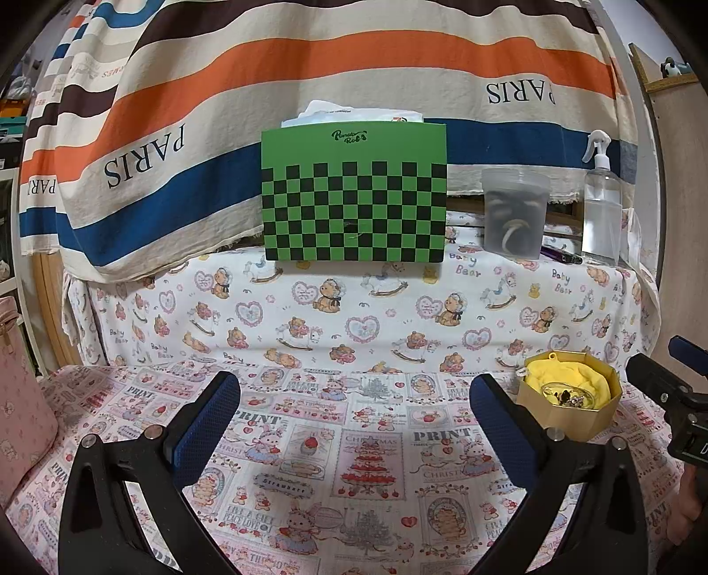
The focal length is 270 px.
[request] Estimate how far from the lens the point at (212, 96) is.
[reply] 8.6 in from the camera.
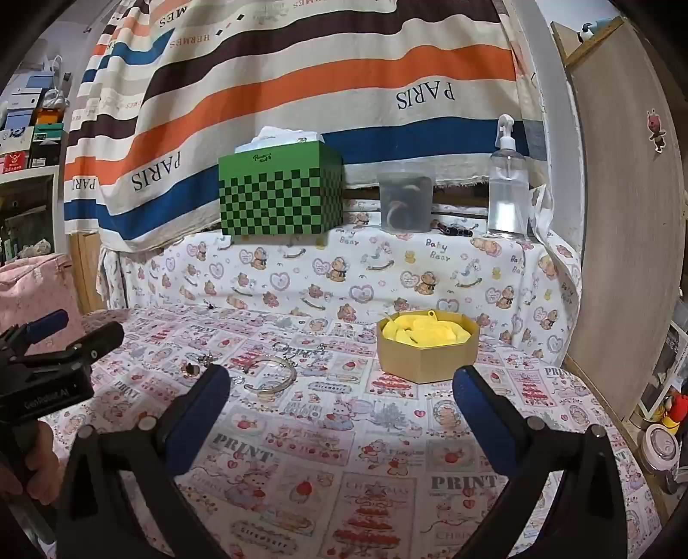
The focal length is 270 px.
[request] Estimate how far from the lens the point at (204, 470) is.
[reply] 5.8 in from the camera.
